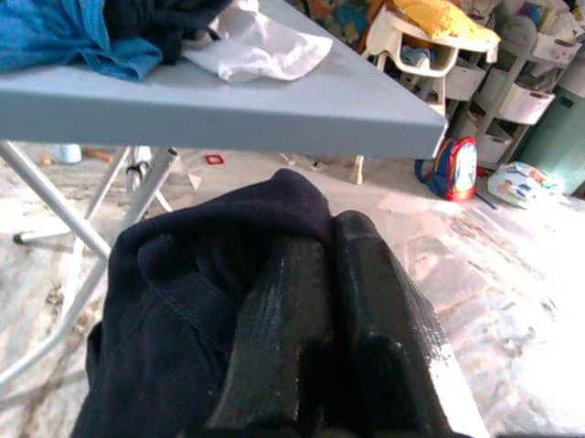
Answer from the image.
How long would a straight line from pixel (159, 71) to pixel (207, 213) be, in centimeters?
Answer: 28 cm
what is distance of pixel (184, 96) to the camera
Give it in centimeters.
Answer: 30 cm
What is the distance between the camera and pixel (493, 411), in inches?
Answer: 38 in
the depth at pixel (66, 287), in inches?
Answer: 39 in
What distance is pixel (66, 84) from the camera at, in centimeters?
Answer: 27 cm
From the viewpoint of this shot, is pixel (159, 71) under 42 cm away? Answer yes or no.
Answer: yes
